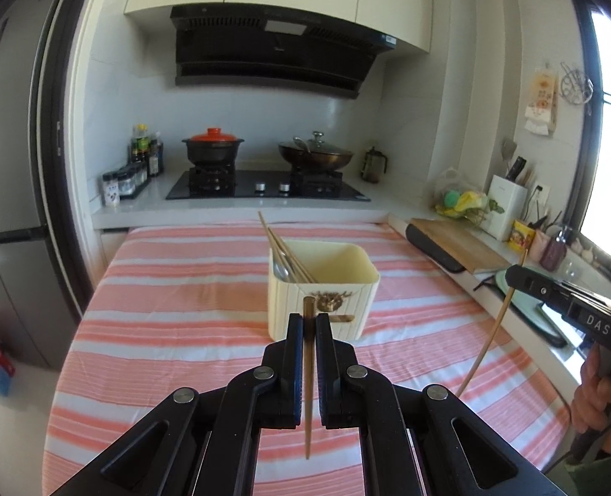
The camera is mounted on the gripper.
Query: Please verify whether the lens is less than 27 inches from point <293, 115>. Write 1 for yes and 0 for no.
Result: 0
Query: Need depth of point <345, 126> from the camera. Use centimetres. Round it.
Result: It's roughly 128 centimetres from the lens.
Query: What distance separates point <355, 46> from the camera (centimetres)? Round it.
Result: About 87 centimetres from the camera.
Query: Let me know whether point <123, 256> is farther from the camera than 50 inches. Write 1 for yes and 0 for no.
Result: 0
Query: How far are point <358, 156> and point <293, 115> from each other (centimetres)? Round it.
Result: About 44 centimetres apart.
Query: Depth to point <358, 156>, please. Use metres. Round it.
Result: Maybe 1.38 metres.
